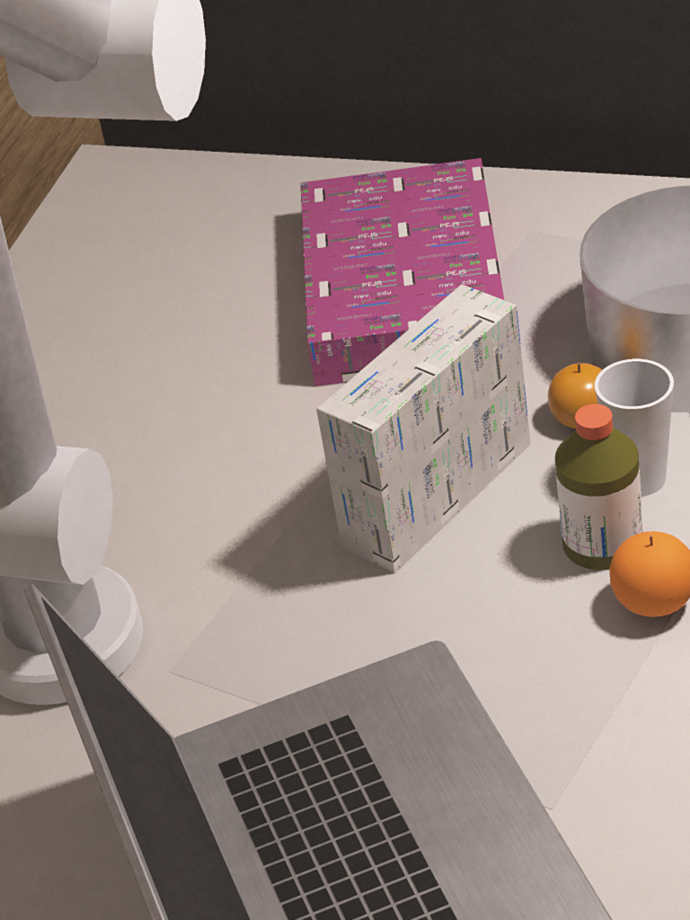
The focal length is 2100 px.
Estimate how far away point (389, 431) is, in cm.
173.0
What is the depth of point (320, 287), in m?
2.053
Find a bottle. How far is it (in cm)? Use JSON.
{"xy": [597, 489], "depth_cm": 172.4}
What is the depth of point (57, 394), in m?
2.068
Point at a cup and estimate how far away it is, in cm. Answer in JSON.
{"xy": [641, 412], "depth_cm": 177.2}
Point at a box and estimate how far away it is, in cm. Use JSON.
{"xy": [389, 257], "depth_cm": 207.5}
